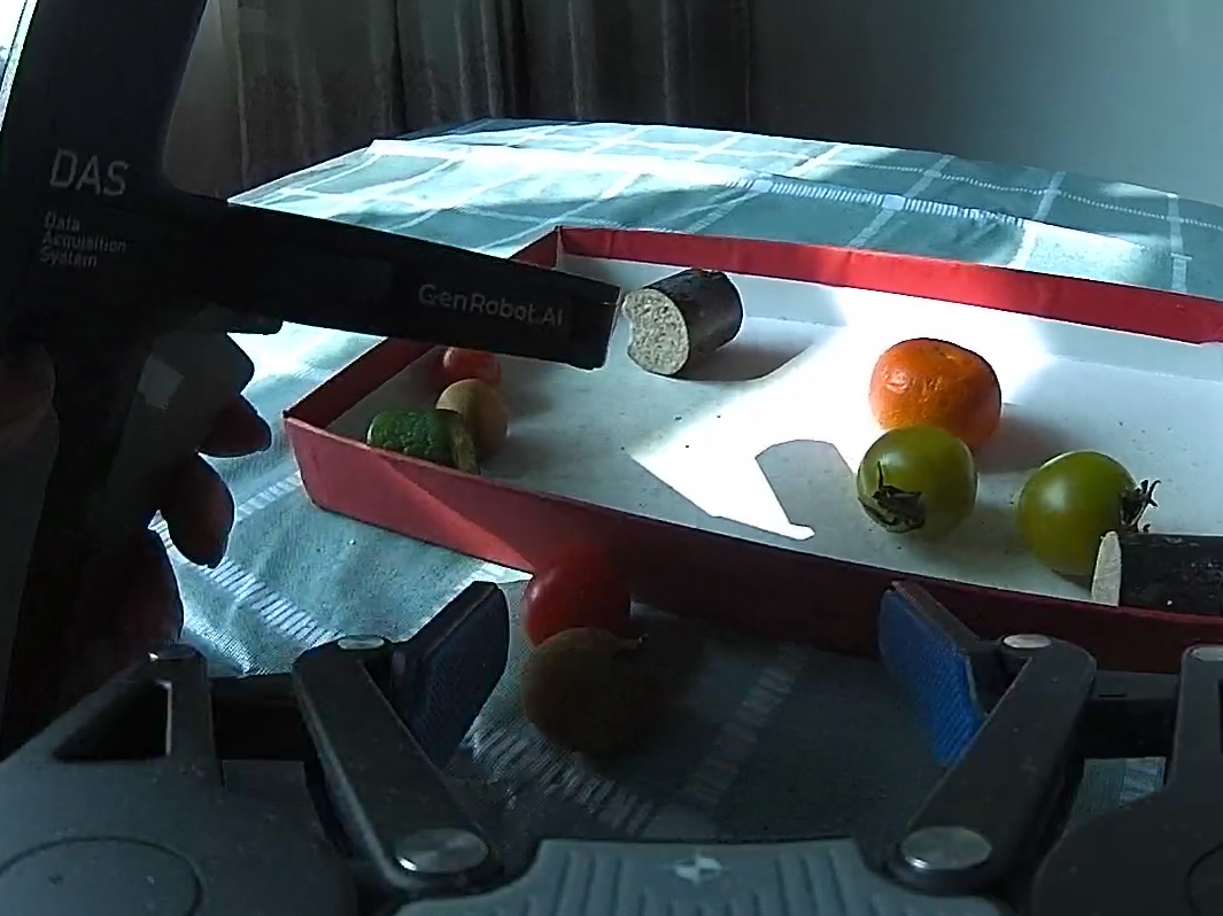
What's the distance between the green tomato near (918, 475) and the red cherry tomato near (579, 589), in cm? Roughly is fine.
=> ~9 centimeters
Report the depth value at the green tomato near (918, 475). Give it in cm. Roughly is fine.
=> ~23 centimeters
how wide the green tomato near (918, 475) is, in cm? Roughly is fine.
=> ~3 centimeters
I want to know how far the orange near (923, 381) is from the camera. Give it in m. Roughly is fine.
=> ~0.26 meters
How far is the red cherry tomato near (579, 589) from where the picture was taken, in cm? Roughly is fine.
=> ~20 centimeters
